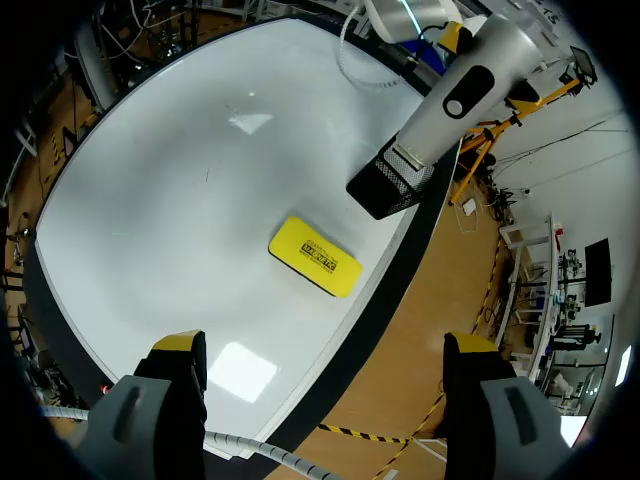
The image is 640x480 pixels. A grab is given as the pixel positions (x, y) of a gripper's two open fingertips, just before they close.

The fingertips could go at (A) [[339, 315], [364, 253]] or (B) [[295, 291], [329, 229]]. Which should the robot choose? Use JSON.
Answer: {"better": "B", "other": "off_balance"}

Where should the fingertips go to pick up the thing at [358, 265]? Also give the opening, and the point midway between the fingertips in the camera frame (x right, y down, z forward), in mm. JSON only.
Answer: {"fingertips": [[298, 284], [329, 236]], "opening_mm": 73, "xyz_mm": [-14, 19, 258]}

